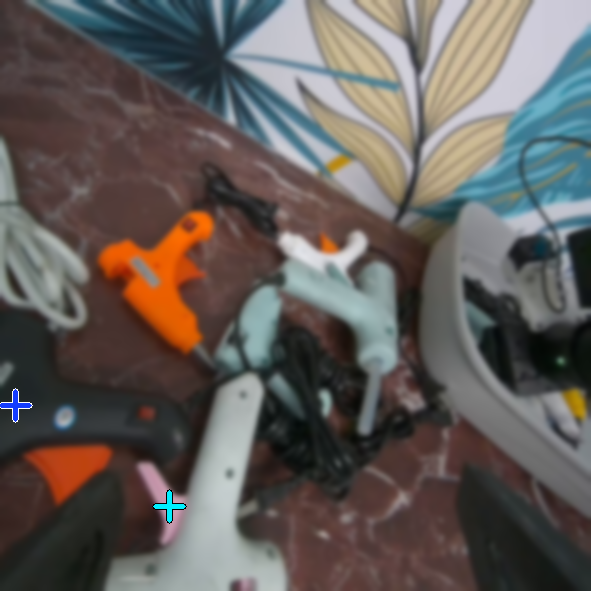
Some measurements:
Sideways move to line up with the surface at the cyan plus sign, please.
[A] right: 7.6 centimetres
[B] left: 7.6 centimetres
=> [B]
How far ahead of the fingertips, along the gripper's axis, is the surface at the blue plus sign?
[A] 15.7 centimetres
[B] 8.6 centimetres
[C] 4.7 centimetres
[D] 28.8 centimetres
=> [B]
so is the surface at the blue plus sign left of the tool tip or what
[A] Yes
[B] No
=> [A]
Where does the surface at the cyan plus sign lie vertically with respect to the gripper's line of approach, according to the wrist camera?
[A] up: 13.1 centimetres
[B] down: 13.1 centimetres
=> [B]
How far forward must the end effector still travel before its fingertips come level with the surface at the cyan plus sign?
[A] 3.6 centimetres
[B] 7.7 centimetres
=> [B]
